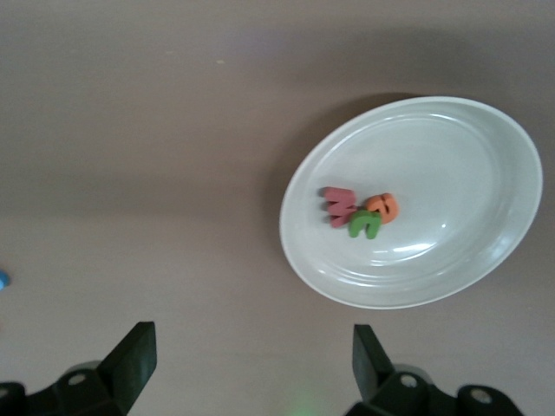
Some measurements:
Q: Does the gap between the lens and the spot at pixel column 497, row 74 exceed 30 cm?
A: Nope
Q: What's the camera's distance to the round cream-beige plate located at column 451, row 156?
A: 25.3 cm
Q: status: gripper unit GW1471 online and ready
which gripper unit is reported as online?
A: the gripper unit online is GW1471.
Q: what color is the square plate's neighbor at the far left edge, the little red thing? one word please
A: blue
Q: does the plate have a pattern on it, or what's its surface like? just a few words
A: no pattern, plain and glossy
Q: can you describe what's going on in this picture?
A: a shiny white oval plate sits on a plain greyish-beige surface with a few small colorful letter-shaped pieces on it. two black gripper fingers reach in from the bottom, and a bit of something small pokes in at the left edge.
